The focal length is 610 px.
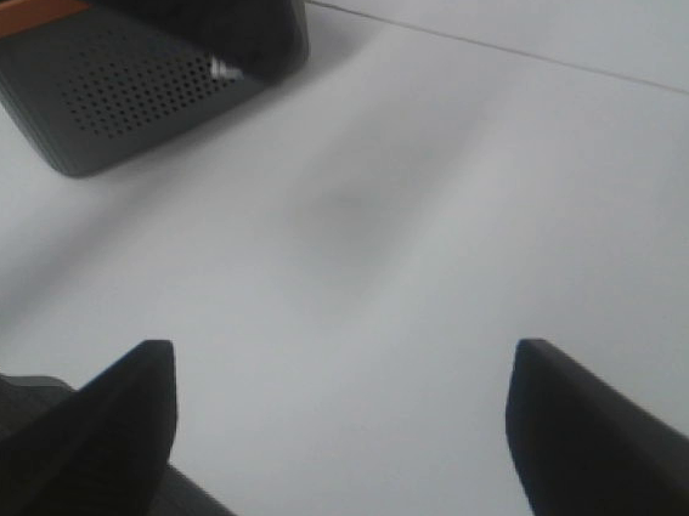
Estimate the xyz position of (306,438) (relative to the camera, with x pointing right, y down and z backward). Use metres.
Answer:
(-0.026, 0.126, -0.434)

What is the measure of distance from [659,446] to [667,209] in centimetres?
50.4

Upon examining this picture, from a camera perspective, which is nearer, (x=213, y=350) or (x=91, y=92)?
(x=213, y=350)

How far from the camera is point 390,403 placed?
44.3 cm

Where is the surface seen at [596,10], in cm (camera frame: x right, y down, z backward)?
(30.3, -29.9, -72.6)

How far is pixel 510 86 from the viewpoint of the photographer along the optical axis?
652 millimetres

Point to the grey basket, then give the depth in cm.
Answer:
(124, 90), 60.6 cm

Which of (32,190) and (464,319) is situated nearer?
(464,319)

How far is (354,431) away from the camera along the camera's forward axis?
17.06 inches

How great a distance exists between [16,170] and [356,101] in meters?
0.382

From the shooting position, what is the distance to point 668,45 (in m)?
0.665

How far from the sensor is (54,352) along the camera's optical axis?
0.512 m

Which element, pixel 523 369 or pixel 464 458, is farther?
pixel 464 458

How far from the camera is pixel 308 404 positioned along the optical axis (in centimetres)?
45.0

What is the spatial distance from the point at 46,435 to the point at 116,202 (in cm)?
57.2

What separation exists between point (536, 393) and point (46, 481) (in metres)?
0.076

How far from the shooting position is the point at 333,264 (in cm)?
52.9

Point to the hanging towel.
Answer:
(197,5)

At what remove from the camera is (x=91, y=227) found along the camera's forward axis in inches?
23.56
